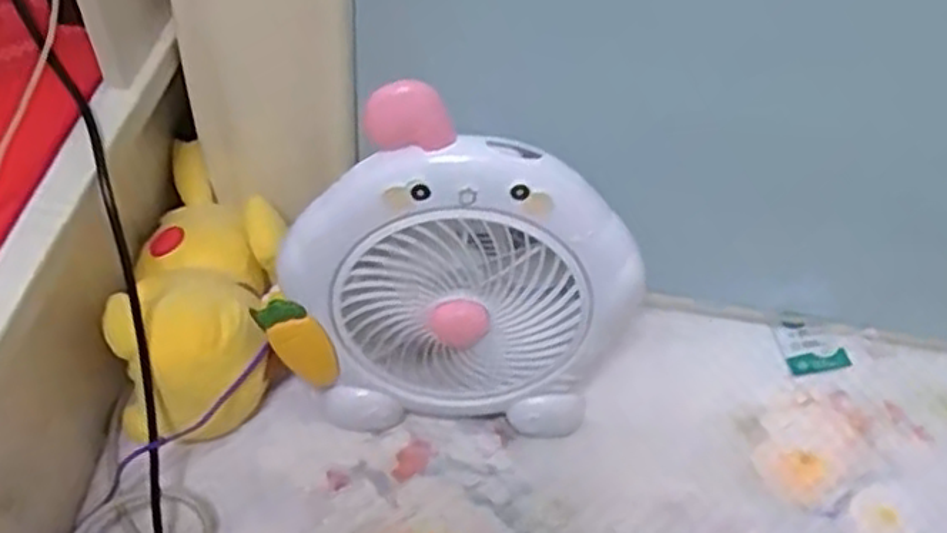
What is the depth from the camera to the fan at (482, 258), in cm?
66.0
